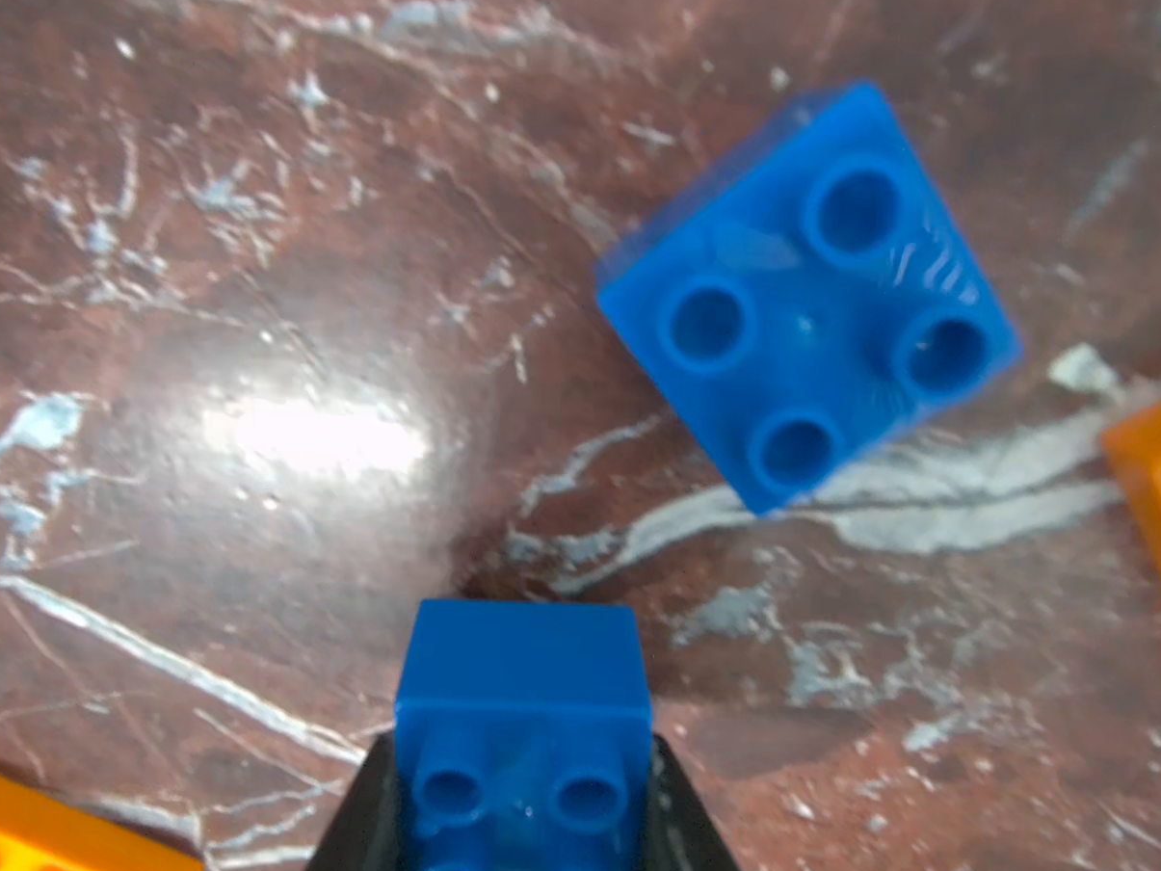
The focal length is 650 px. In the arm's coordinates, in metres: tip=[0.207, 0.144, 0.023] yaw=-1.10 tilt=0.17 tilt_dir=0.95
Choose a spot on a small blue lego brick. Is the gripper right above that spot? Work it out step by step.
Small blue lego brick: pixel (520, 677)
Spot straight below the gripper: (519, 764)
Offset right in the image ≈ 0.000 m
Offset up in the image ≈ 0.020 m
Image right, in the arm's axes = (cos(yaw), sin(yaw)) = (cos(-1.10), sin(-1.10)) = (0.454, -0.891)
Image up, in the arm's axes = (-sin(yaw), cos(yaw)) = (0.891, 0.454)
Move = offset right * image right + offset up * image up = 0.000 * (0.454, -0.891) + 0.020 * (0.891, 0.454) = (0.018, 0.009) m
Target = tip + move = (0.207, 0.144) + (0.018, 0.009) = (0.225, 0.153) m
Distance to move = sqrt(0.018^2 + 0.009^2) = 0.02012 m
Lined up (within 0.02 m)? 0.02012 >= 0.02, so no
